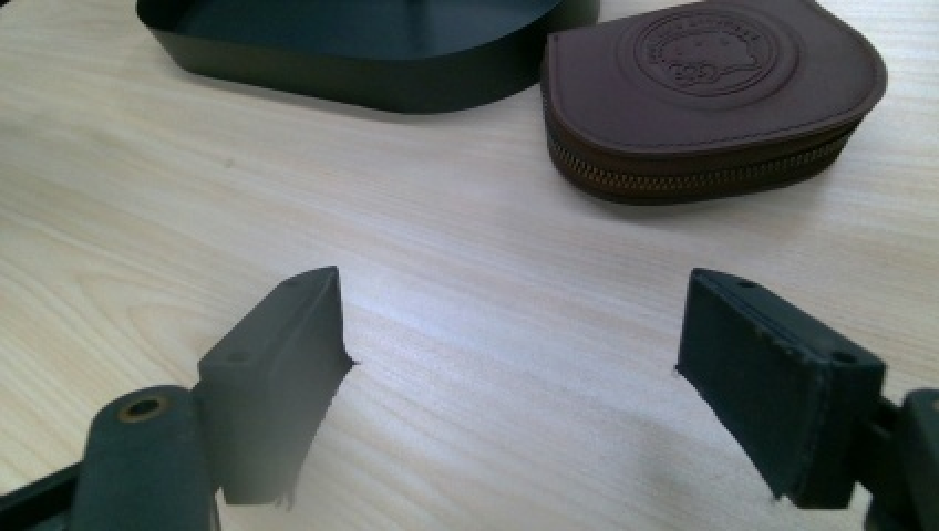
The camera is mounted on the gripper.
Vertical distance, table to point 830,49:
26 mm
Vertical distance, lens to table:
143 mm
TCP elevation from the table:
45 mm
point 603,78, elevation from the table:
28 mm
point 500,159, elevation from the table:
0 mm
